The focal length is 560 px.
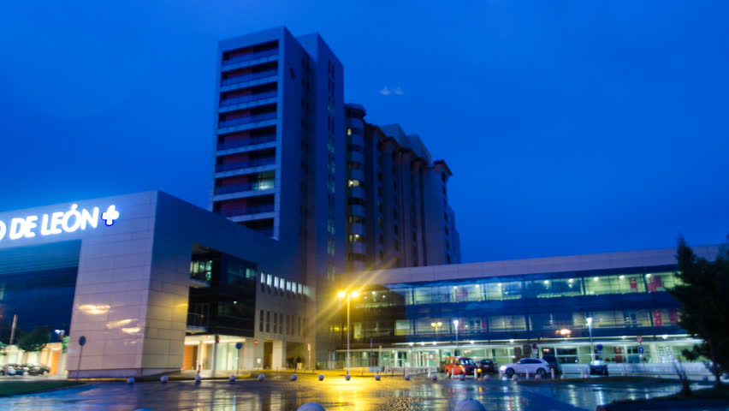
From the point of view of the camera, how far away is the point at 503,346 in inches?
2938

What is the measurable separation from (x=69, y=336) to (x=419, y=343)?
45445mm

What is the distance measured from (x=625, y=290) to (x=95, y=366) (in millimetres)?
61103

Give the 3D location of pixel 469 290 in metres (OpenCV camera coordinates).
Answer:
(14.63, 11.88, 78.06)

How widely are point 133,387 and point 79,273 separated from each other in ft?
77.9

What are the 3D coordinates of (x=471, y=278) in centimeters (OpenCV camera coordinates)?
(1493, 1025, 7838)

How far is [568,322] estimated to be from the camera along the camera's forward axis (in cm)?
7212

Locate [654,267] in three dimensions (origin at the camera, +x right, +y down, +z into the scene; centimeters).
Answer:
(3670, 786, 7088)

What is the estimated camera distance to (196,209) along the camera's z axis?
57750 mm

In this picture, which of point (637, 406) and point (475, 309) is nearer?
point (637, 406)

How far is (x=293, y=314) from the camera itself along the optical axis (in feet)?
253

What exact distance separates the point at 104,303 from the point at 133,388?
2073cm

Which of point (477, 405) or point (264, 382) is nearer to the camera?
point (477, 405)

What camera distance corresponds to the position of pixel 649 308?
69.6 metres

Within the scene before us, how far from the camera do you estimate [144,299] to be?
162 feet

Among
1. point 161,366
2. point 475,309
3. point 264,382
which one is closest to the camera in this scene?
point 264,382

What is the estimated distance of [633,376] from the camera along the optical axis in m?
41.5

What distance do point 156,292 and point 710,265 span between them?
43485mm

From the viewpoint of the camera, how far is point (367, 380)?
42312 millimetres

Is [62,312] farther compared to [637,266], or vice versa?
[637,266]

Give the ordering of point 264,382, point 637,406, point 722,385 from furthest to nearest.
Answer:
1. point 264,382
2. point 722,385
3. point 637,406

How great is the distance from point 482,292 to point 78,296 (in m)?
50.0

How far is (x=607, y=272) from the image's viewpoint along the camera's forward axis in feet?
237
